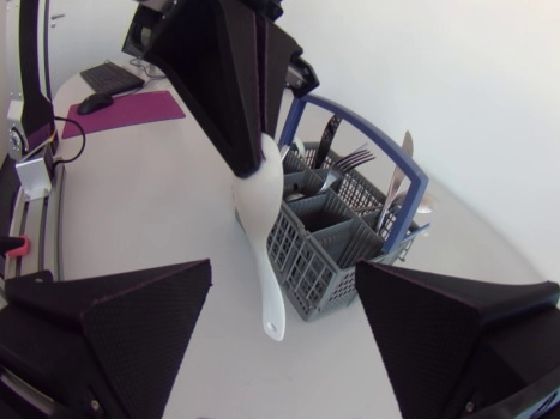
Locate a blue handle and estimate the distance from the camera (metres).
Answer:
(365,126), 0.258 metres

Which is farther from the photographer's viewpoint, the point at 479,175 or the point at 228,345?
the point at 479,175

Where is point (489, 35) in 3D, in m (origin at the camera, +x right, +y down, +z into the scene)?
(0.546, -0.446, 0.437)

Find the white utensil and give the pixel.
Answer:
[263,253]

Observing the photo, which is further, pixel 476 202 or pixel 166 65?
pixel 476 202

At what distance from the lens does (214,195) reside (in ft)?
1.529

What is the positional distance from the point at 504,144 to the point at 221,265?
71.5 centimetres

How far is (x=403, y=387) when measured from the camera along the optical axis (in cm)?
6.8

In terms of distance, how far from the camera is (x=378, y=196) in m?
0.356

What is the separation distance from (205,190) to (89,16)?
8.228ft

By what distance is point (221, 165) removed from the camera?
1.764ft

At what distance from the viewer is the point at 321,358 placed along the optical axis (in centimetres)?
28.5

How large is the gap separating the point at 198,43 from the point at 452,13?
80.1 centimetres

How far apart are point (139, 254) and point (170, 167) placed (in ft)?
0.717

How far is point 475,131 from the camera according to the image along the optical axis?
1.883 feet

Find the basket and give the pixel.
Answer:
[326,238]

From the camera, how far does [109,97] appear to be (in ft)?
2.176

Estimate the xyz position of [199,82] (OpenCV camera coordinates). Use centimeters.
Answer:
(-3.4, -5.3, 10.3)

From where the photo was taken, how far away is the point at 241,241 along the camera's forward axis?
0.402 m

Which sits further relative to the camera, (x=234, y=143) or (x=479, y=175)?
(x=479, y=175)
